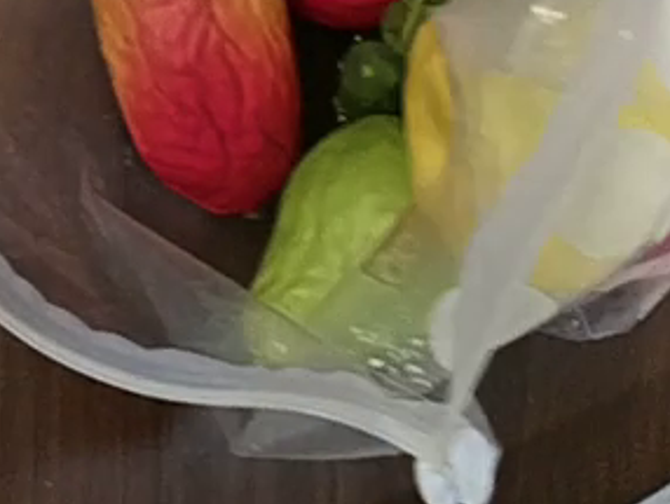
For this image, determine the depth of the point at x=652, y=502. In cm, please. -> 32.5 centimeters
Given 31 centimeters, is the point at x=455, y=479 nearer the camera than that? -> yes
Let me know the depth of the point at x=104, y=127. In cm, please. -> 25.7 centimeters
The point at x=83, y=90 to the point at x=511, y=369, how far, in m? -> 0.194 meters
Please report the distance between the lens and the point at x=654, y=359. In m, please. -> 0.335 meters
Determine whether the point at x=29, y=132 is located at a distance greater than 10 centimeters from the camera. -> yes
